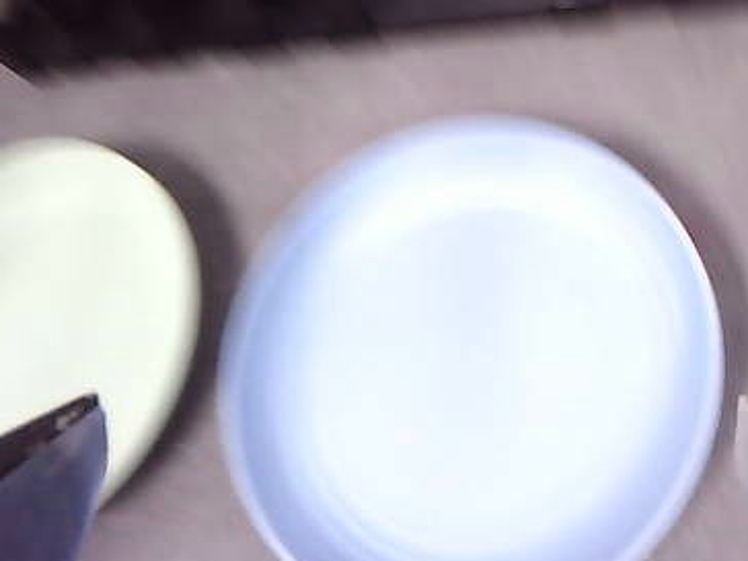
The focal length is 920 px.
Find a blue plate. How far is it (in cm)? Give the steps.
Position in the image: (469, 370)
Opposite edges: (222, 378), (724, 378)
Size in the image = 724 - 222 = 502 px
Physical size ≈ 21.1 cm
Distance from the camera = focal length * physical size / size in the image = 920 * 21.1 / 502 = 38.7 cm
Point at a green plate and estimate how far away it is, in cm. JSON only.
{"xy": [17, 296], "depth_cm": 47.6}
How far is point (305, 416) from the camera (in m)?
0.397
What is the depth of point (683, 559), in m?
0.328
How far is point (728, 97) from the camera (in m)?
0.383
